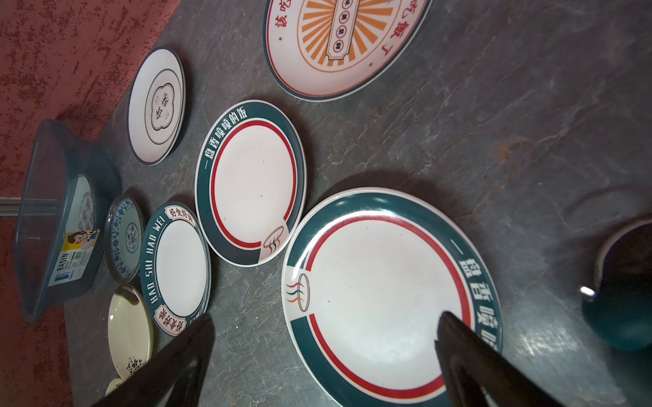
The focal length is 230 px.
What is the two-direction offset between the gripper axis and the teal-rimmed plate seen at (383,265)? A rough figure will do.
right 2 inches; down 2 inches
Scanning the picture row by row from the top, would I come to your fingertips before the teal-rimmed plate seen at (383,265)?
no
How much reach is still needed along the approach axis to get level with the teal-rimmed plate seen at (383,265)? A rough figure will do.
4 inches
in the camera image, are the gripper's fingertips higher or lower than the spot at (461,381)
higher
